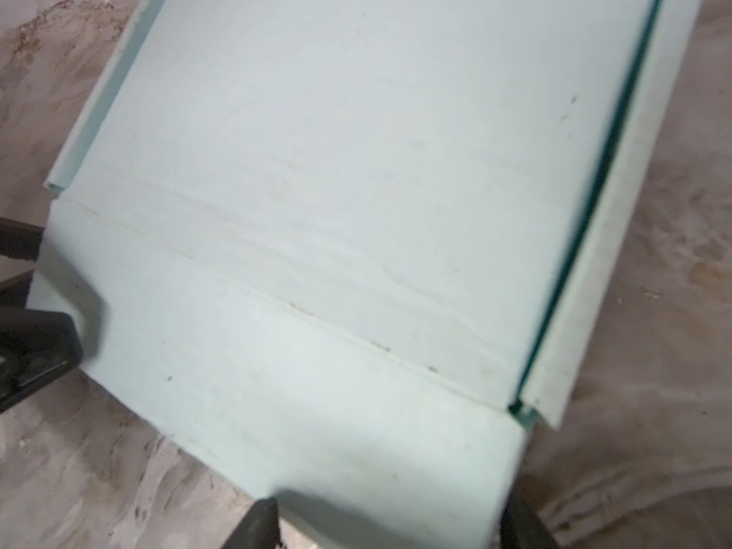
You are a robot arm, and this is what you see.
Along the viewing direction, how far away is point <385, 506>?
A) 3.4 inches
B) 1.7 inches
A) 3.4 inches
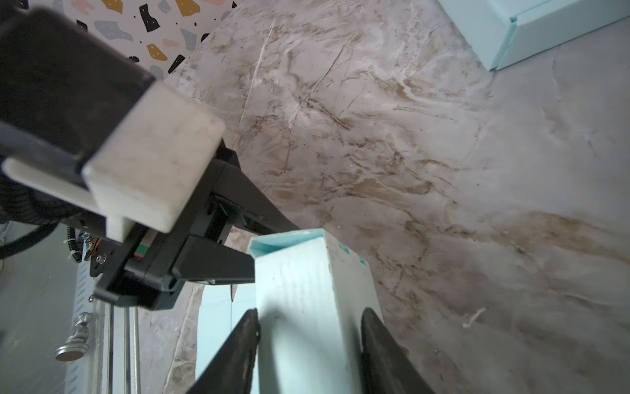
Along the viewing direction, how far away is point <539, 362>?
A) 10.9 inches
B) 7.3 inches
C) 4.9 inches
C) 4.9 inches
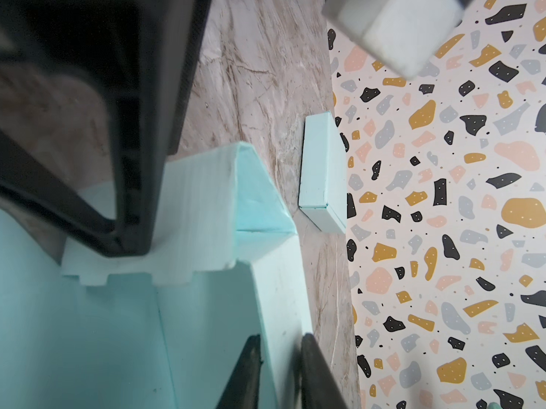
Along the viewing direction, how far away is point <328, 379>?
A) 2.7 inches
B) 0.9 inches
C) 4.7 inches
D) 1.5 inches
A) 2.7 inches
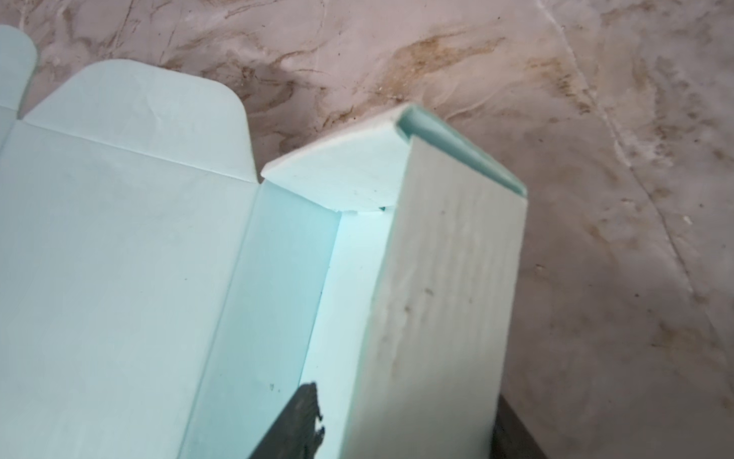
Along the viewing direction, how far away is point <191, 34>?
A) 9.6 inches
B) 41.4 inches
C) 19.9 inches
A) 9.6 inches
